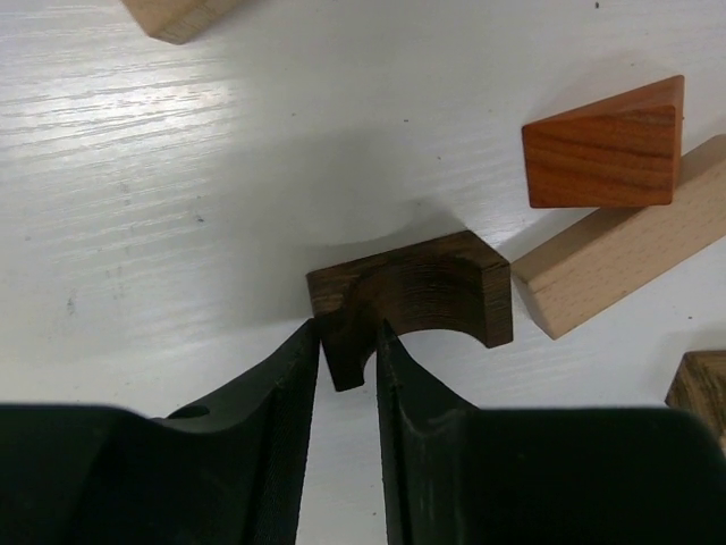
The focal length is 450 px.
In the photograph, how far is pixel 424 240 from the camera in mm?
154

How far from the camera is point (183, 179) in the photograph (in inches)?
5.18

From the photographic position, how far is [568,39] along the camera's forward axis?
13.5 cm

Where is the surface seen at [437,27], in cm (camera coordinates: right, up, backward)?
(2.1, 7.2, -12.7)

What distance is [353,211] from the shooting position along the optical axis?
14.5 centimetres

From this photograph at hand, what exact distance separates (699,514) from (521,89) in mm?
135

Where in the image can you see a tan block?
(176, 14)

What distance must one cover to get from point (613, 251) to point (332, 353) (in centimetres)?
10.3

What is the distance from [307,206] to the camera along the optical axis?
0.142m

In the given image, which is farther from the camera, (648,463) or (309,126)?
(309,126)

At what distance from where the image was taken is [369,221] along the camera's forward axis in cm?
14.7

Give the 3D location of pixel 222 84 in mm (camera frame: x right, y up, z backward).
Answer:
(-39, 53, -123)

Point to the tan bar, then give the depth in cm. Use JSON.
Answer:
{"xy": [618, 254], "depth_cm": 15.4}

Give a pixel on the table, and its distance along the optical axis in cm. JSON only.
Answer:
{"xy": [169, 204], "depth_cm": 13.4}

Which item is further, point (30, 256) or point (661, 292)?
point (661, 292)

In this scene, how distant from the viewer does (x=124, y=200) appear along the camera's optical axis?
0.131 m

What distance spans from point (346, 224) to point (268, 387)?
70mm

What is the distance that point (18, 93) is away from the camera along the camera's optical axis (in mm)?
115

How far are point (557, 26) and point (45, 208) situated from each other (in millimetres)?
161

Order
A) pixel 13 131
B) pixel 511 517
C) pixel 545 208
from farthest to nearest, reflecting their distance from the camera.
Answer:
pixel 545 208, pixel 13 131, pixel 511 517

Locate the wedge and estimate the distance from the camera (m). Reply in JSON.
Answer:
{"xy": [607, 147], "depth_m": 0.132}

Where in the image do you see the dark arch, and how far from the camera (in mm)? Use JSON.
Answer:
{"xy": [414, 290], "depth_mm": 143}
